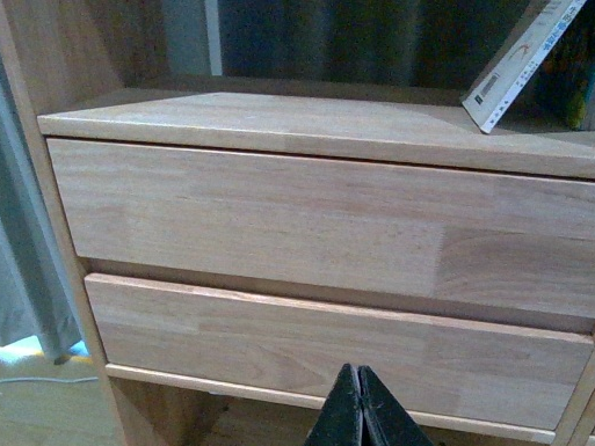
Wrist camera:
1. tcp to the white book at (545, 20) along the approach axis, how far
roughly 381 millimetres
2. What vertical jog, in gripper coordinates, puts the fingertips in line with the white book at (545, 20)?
up 69 millimetres
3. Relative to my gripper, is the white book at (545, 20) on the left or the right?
right
